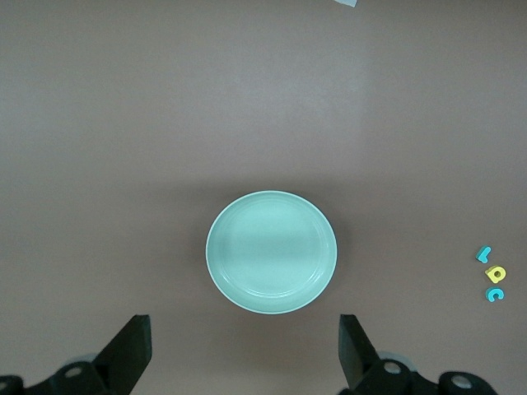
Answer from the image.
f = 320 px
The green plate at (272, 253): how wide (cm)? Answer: 20 cm
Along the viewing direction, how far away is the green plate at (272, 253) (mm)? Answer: The camera is 502 mm from the green plate at (272, 253).
